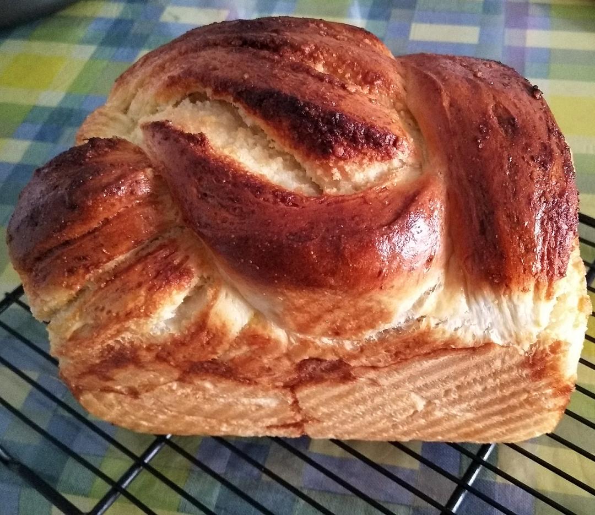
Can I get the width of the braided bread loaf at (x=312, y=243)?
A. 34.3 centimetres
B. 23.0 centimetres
B
